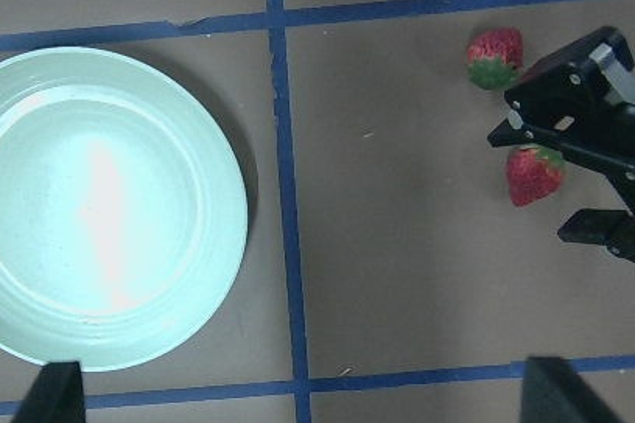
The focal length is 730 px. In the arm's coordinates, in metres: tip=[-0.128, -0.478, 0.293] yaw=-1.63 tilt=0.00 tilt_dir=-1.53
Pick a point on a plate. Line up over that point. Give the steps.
Plate: at (83, 196)
Going straight down, the gripper lands at: (277, 163)
Error right in the picture: about -0.119 m
Error up in the picture: about -0.017 m
Picture right, in the arm's axes = (cos(yaw), sin(yaw)) = (cos(-1.63), sin(-1.63)) = (-0.059, -0.998)
Picture up, in the arm's axes = (-sin(yaw), cos(yaw)) = (0.998, -0.059)
Move = error right * picture right + error up * picture up = -0.119 * (-0.059, -0.998) + (-0.017) * (0.998, -0.059) = (-0.010, 0.120) m
Goal = tip + move = (-0.128, -0.478) + (-0.010, 0.120) = (-0.138, -0.358) m
Distance to move = sqrt((-0.010)^2 + 0.120^2) = 0.120 m
Lined up already (within 0.02 m)? 0.120 >= 0.02, so no
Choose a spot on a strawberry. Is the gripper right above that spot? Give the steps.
Strawberry: at (494, 53)
Going straight down, the gripper lands at: (277, 163)
Error right in the picture: about 0.122 m
Error up in the picture: about 0.064 m
Picture right, in the arm's axes = (cos(yaw), sin(yaw)) = (cos(-1.63), sin(-1.63)) = (-0.059, -0.998)
Picture up, in the arm's axes = (-sin(yaw), cos(yaw)) = (0.998, -0.059)
Move = error right * picture right + error up * picture up = 0.122 * (-0.059, -0.998) + 0.064 * (0.998, -0.059) = (0.057, -0.126) m
Goal = tip + move = (-0.128, -0.478) + (0.057, -0.126) = (-0.071, -0.604) m
Distance to move = sqrt(0.057^2 + (-0.126)^2) = 0.138 m
Lined up (within 0.02 m)? 0.138 >= 0.02, so no
